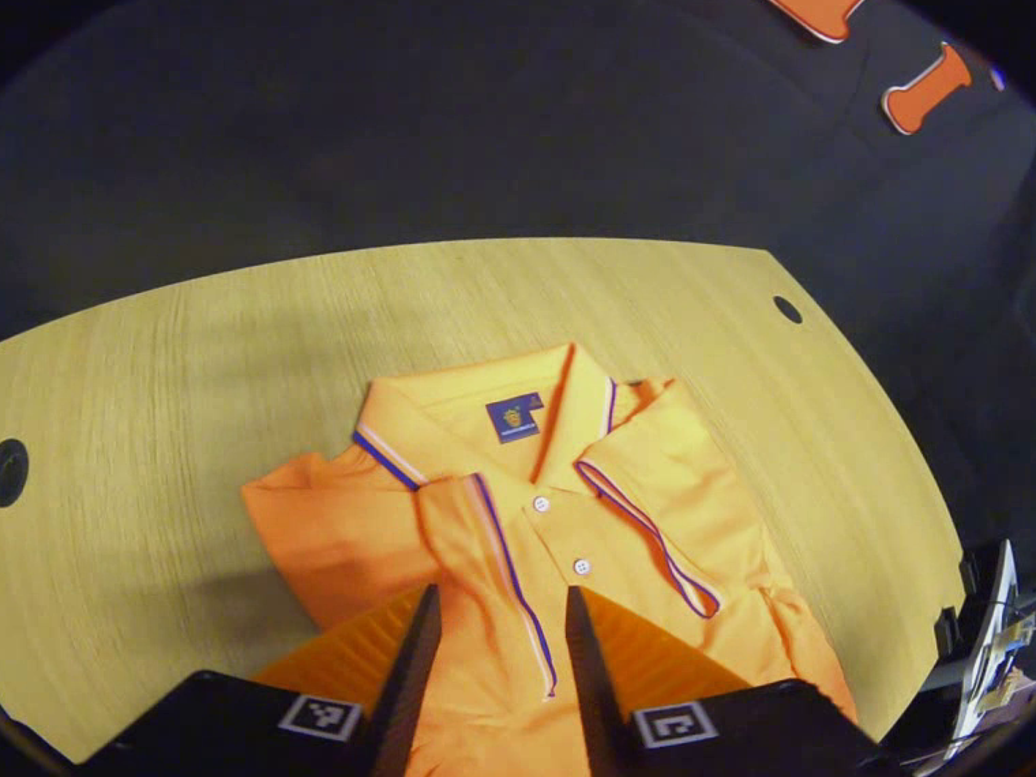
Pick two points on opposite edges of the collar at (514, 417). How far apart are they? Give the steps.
Real size ~ 16.9 cm
Endpoints: (361, 414), (610, 419)
Size in pixels = sqrt((610 - 361)**2 + (419 - 414)**2) = 249 px
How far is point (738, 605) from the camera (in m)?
0.249
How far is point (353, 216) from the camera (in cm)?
29.0
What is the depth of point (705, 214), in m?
0.435
